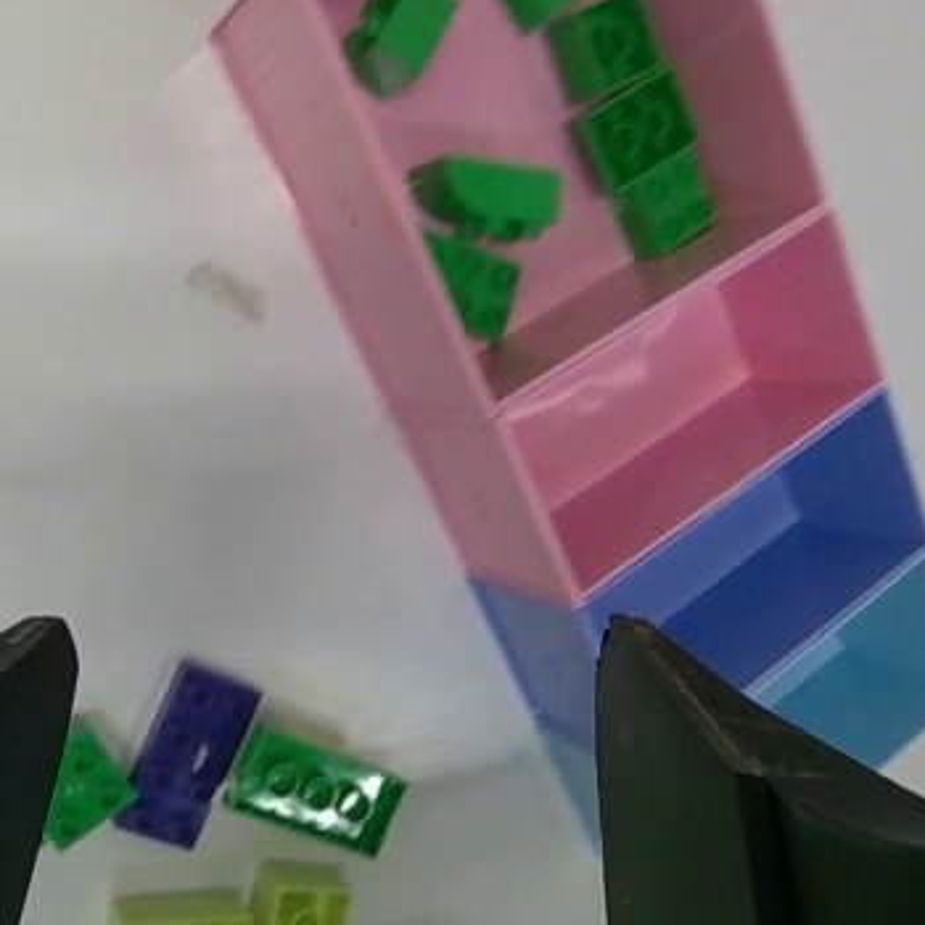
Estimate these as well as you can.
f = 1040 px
Suppose you tipped the photo onto its side so its top edge faced right. Which of the dark green lego near (410, 9) or the green brick near (323, 794) would sit nearer the left edge? The green brick.
Discarding the one that sits lower in the picture, which of the green brick near (323, 794) or the dark green lego near (410, 9) is kept? The dark green lego.
If a crop mistakenly cut the green brick near (323, 794) out of the photo, which half was removed, left or right? Left.
